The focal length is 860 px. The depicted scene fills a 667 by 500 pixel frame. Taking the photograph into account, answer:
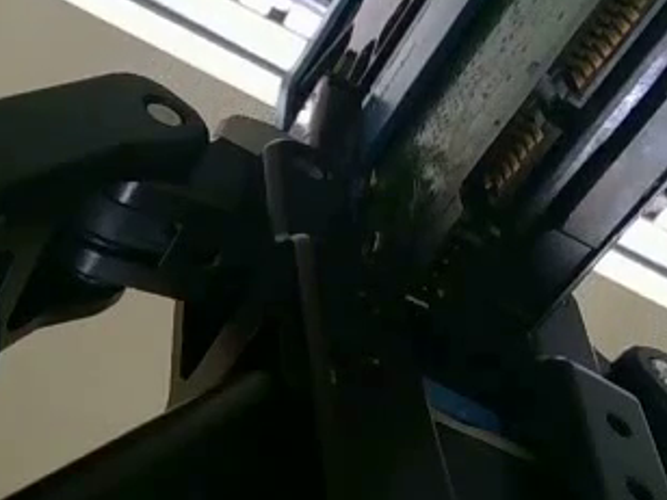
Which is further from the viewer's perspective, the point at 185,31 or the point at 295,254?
the point at 185,31

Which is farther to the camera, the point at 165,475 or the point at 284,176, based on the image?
the point at 284,176

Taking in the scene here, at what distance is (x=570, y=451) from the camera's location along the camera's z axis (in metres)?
0.092

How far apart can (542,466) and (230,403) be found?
0.118 feet

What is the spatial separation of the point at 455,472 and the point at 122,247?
0.158 feet

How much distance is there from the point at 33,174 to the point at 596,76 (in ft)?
0.212

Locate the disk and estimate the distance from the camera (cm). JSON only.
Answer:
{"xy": [579, 3], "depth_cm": 10.1}

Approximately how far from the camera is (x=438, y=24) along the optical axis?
12.8 centimetres

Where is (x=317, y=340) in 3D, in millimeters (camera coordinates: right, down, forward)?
(-2, 9, 87)

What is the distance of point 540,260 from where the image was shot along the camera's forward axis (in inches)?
4.34

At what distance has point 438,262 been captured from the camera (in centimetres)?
11.2

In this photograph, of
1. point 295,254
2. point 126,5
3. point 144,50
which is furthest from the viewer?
point 144,50

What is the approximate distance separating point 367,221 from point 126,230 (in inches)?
1.49

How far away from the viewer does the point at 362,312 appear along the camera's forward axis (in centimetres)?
9.5

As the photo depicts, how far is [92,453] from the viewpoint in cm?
7.5

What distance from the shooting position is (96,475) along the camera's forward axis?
7.2 cm

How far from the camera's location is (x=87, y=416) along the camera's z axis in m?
1.767

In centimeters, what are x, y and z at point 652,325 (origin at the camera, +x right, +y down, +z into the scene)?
(55.4, 13.1, 148.2)
